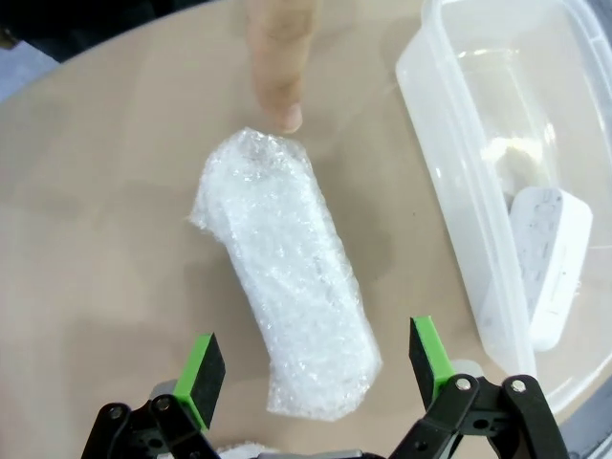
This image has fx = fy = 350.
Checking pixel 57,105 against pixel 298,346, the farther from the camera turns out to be pixel 57,105.
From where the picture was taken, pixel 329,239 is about 18.5 cm away.
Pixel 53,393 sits 22.9 cm from the camera.
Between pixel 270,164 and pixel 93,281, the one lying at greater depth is pixel 93,281.
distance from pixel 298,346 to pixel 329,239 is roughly 6.1 cm
